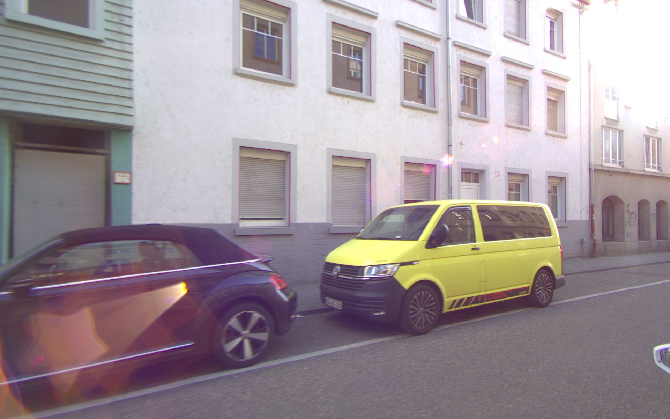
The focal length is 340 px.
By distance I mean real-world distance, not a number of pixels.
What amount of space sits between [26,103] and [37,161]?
93 centimetres

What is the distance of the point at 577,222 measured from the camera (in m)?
13.3

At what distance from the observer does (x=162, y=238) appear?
11.4 feet

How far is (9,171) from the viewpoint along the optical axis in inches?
216

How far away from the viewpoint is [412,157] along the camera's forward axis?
932 centimetres

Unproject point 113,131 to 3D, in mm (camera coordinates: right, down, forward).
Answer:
(-3846, -1331, 5898)

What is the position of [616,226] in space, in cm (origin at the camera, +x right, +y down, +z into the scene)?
(1216, 62, 1496)

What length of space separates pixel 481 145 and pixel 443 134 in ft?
5.43

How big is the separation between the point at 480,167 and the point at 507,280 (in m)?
5.79

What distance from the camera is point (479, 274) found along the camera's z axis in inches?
212

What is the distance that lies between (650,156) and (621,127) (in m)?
3.02

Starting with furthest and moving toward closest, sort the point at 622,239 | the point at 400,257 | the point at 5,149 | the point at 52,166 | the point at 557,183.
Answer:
the point at 622,239 > the point at 557,183 > the point at 52,166 > the point at 5,149 > the point at 400,257

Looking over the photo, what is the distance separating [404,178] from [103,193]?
6.96m

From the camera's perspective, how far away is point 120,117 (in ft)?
19.0

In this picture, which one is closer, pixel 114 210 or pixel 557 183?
pixel 114 210

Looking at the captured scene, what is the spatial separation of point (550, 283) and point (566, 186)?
27.7ft

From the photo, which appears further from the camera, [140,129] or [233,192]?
[233,192]

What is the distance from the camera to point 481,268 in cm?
541

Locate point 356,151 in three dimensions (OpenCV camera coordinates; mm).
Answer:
(456, -1427, 8452)

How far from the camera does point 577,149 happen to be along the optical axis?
43.7ft

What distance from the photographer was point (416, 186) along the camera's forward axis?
9.67 metres

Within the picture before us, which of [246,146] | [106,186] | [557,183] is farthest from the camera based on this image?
[557,183]

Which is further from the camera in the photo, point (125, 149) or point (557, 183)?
point (557, 183)
